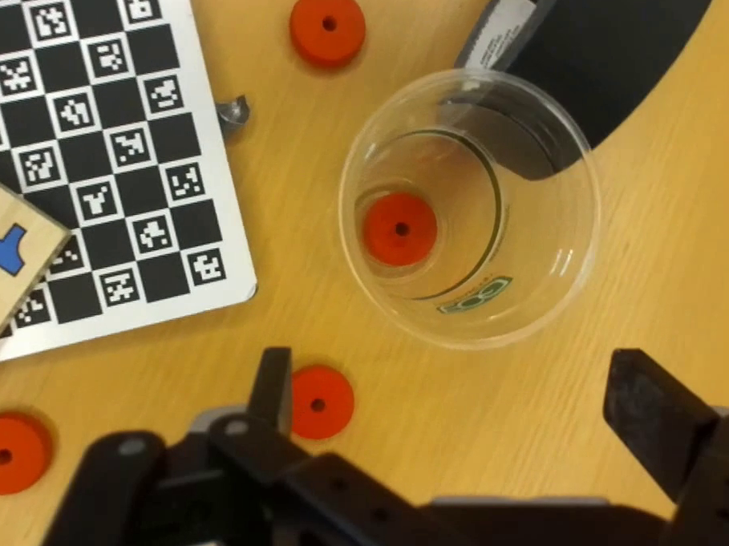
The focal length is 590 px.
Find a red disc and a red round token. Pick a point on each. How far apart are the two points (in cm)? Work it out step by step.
Red disc: pixel (400, 222), depth ~ 29.7 cm
Red round token: pixel (322, 390), depth ~ 29.2 cm
Difference in the image plane ~ 9.3 cm
Depth difference = 29.7 - 29.2 = 0.5 cm
Straight-line distance = sqrt(difference in the image plane**2 + depth difference**2) = sqrt(9.3**2 + 0.5**2) = 9.3 cm
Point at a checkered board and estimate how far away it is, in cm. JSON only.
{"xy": [47, 86], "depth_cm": 25.9}
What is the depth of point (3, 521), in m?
0.276
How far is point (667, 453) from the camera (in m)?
0.131
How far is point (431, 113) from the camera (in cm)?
21.7
